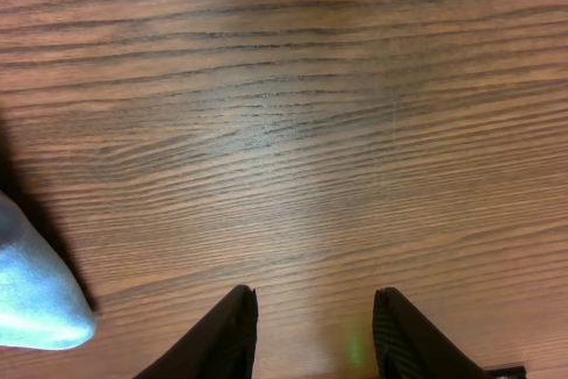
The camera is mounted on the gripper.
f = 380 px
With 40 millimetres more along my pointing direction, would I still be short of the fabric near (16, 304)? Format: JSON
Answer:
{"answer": true}
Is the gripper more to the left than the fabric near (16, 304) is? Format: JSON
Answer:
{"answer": false}
